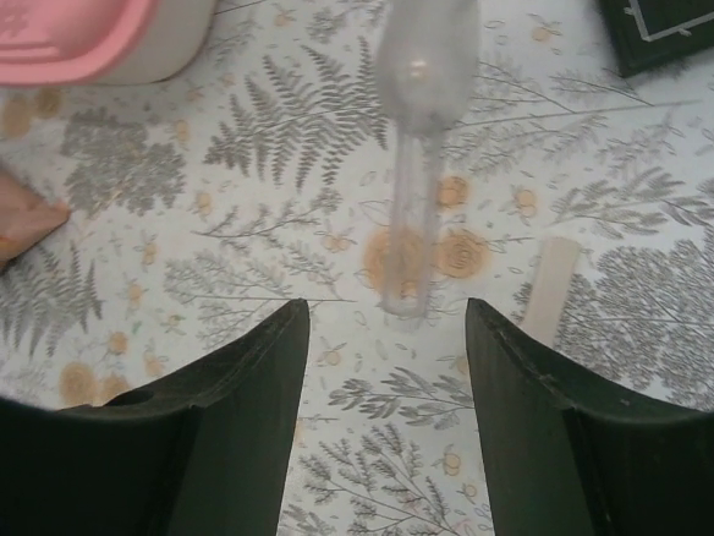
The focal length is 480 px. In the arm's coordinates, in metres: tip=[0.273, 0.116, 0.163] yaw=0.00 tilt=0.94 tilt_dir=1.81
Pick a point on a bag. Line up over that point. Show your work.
Bag: pixel (28, 218)
Where the gripper would land: (468, 287)
Offset right in the picture ≈ -0.343 m
Offset up in the picture ≈ 0.051 m
Picture right, in the arm's axes = (cos(yaw), sin(yaw)) = (cos(0.00), sin(0.00)) = (1.000, 0.000)
Picture up, in the arm's axes = (-sin(yaw), cos(yaw)) = (0.000, 1.000)
Move = offset right · picture right + offset up · picture up = -0.343 · (1.000, 0.000) + 0.051 · (0.000, 1.000) = (-0.343, 0.051) m
New position = tip + move = (0.273, 0.116) + (-0.343, 0.051) = (-0.070, 0.167) m
Length of the move = √((-0.343)² + 0.051²) = 0.347 m
Lined up to begin with (within 0.02 m)? 0.347 ≥ 0.02, so no
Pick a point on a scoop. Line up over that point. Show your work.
Scoop: pixel (428, 52)
Where the gripper would land: (468, 287)
Offset right in the picture ≈ -0.019 m
Offset up in the picture ≈ 0.140 m
Picture right, in the arm's axes = (cos(yaw), sin(yaw)) = (cos(0.00), sin(0.00)) = (1.000, 0.000)
Picture up, in the arm's axes = (-sin(yaw), cos(yaw)) = (0.000, 1.000)
Move = offset right · picture right + offset up · picture up = -0.019 · (1.000, 0.000) + 0.140 · (0.000, 1.000) = (-0.019, 0.140) m
New position = tip + move = (0.273, 0.116) + (-0.019, 0.140) = (0.254, 0.256) m
Length of the move = √((-0.019)² + 0.140²) = 0.141 m
Lined up to begin with (within 0.02 m)? 0.141 ≥ 0.02, so no
